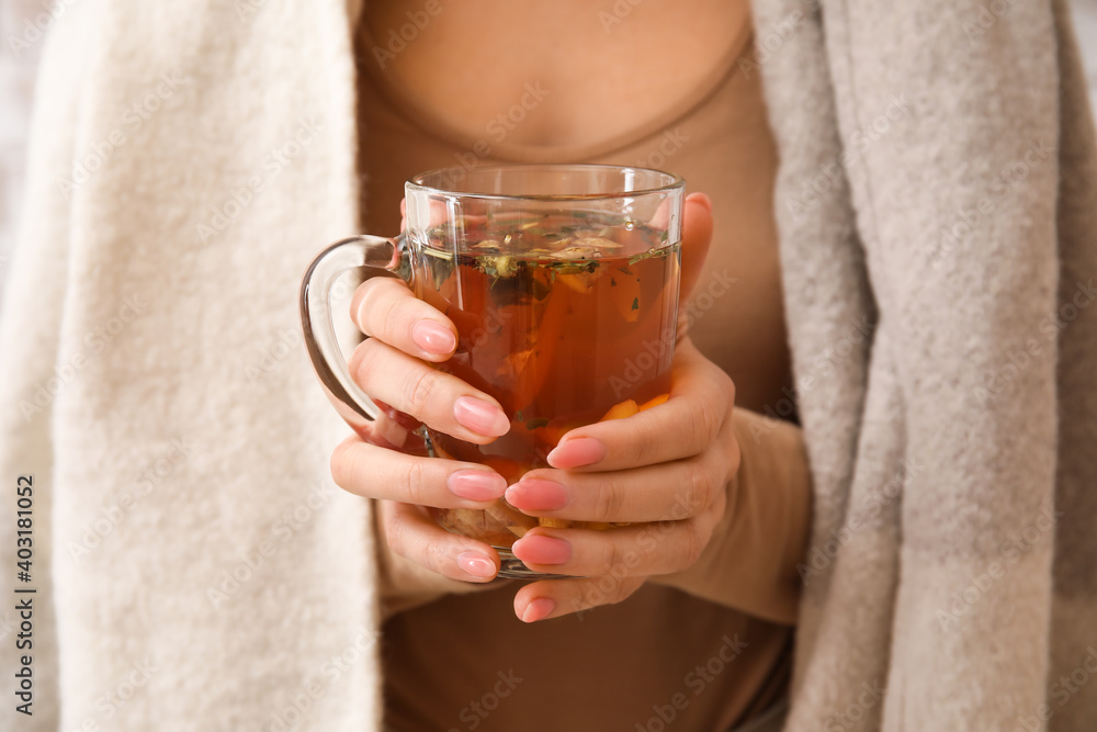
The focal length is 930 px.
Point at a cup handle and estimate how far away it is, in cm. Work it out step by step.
Position in the image: (324, 324)
Opposite edges: (339, 414), (354, 236)
Span in pixels = √((354 − 339)² + (414 − 236)²) = 179 px
Actual span ≈ 5.3 cm
Depth = focal length × actual span / span in pixels = 930 × 5.3 / 179 = 27.5 cm
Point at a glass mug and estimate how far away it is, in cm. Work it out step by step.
Position in the image: (524, 310)
Opposite edges: (360, 431), (673, 175)
Span in pixels = √((673 − 360)² + (431 − 175)²) = 404 px
Actual span ≈ 11.0 cm
Depth = focal length × actual span / span in pixels = 930 × 11.0 / 404 = 25.3 cm
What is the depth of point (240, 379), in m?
0.38
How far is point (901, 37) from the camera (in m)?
0.39
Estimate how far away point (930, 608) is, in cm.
37.1
